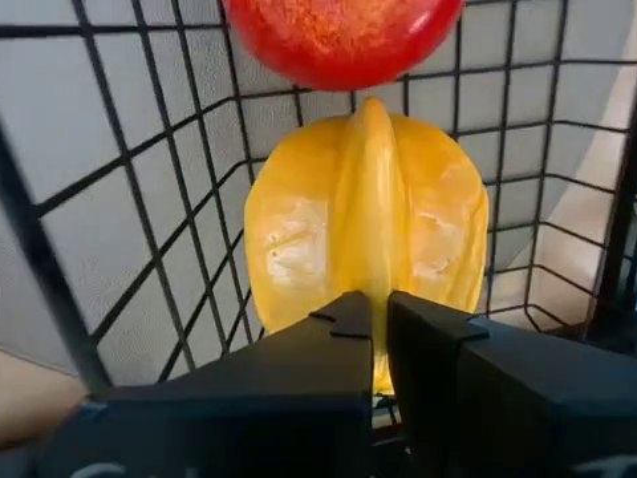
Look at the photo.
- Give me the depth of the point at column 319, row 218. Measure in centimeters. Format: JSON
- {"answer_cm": 12.0}
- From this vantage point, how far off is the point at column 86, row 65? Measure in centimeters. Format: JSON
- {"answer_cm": 18.0}
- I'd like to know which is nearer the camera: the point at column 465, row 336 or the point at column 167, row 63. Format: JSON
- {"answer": "point at column 465, row 336"}
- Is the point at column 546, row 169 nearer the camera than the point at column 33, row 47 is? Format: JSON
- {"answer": false}
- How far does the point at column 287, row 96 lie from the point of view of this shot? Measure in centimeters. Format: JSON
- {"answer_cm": 19.5}
